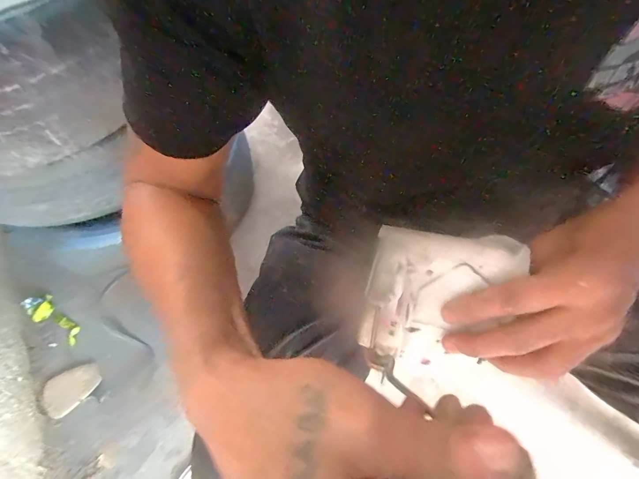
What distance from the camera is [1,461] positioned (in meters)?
0.47

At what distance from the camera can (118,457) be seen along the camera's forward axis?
0.57 m

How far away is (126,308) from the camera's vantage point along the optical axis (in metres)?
0.72

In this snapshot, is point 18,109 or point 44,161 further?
point 44,161

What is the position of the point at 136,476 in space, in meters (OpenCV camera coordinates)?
(-0.317, 0.410, 0.558)

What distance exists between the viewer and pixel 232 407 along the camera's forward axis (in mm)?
130

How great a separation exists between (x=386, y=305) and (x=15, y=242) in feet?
3.02

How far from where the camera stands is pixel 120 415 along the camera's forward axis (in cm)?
61.0

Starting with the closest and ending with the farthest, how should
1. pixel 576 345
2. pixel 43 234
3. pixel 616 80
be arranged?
1. pixel 616 80
2. pixel 576 345
3. pixel 43 234

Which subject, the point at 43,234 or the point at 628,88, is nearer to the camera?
the point at 628,88

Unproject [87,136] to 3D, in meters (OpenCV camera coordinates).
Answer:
(-0.360, -0.160, 0.499)

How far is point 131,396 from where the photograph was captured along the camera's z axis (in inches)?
24.76

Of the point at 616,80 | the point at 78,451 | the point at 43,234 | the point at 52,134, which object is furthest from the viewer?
the point at 43,234

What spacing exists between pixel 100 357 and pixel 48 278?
0.26 metres

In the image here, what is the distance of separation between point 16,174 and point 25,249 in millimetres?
380

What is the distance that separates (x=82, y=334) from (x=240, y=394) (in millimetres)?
738

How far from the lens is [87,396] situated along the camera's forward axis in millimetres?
618

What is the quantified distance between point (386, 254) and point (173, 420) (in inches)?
23.55

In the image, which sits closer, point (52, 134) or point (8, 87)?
point (8, 87)

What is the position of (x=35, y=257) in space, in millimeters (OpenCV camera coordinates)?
(-672, 42, 761)

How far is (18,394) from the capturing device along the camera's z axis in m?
0.57

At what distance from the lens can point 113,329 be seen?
70.7 cm
